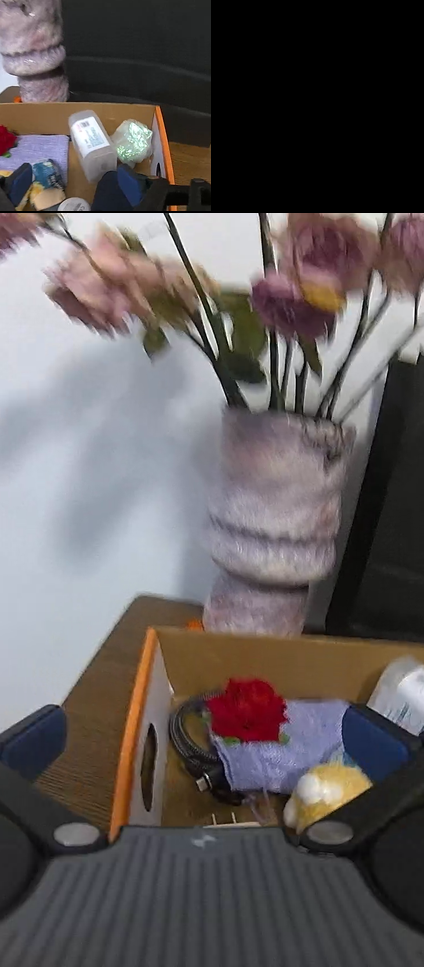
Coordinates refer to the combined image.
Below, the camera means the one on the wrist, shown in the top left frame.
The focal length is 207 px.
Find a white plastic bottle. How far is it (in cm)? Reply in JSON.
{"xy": [92, 143], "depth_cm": 24.7}
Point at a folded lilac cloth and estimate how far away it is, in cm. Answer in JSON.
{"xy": [37, 152], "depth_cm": 31.3}
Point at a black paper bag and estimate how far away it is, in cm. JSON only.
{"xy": [150, 24], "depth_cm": 23.5}
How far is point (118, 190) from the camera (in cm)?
23.2
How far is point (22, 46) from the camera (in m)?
0.312
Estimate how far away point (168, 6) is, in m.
0.210
